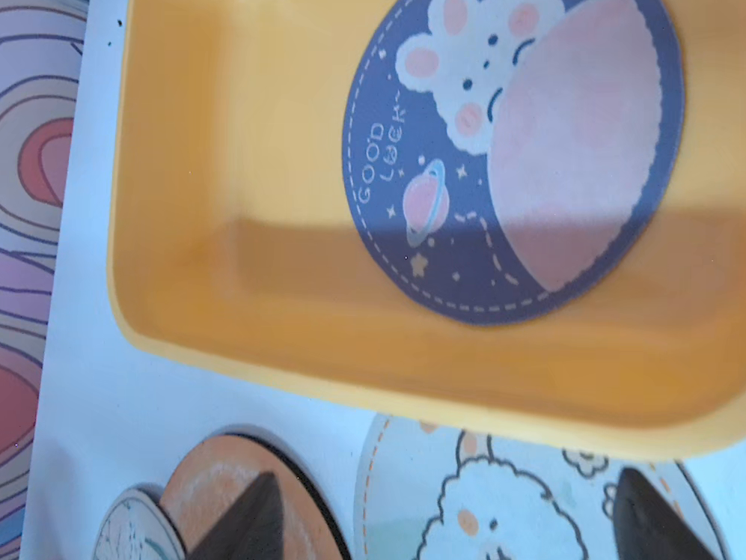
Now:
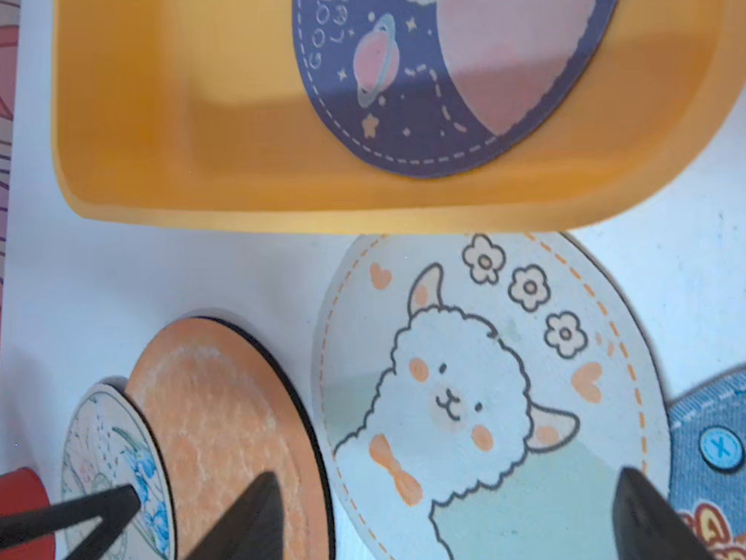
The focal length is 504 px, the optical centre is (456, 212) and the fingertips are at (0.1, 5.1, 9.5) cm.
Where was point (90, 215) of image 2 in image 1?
[141, 346]
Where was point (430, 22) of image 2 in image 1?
[481, 172]
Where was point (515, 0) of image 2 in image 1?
[566, 161]
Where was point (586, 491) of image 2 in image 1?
out of view
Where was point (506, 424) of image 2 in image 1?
out of view
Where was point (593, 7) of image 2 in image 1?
[647, 176]
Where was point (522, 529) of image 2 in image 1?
out of view
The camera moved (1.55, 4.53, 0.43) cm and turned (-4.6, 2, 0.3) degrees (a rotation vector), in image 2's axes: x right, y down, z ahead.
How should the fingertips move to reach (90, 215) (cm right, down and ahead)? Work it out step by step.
Match in image 1: (141, 346)
Lens distortion: small, but non-square pixels can throw off triangulation
Estimated depth ≈ 26.4 cm
Right of the camera = (x - centre x) × depth / focal length = (90 - 456) × 26.4 / 504 = -19.2 cm
Down from the camera = (y - centre y) × depth / focal length = (215 - 212) × 26.4 / 504 = 0.2 cm
From the fingertips = (right, down, depth) - fingertips = (-19.2, 0.2, 26.4) - (0.1, 5.1, 9.5) = (-19.3, -4.9, 16.9) cm
Between the fingers? no
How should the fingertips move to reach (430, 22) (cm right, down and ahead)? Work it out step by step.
Match in image 1: (481, 172)
Lens distortion: small, but non-square pixels can throw off triangulation
Estimated depth ≈ 23.4 cm
Right of the camera ≈ -1.2 cm
Down from the camera ≈ -8.2 cm
From the fingertips = (right, down, depth) - fingertips = (-1.2, -8.2, 23.4) - (0.1, 5.1, 9.5) = (-1.3, -13.3, 13.9) cm
Between the fingers? no
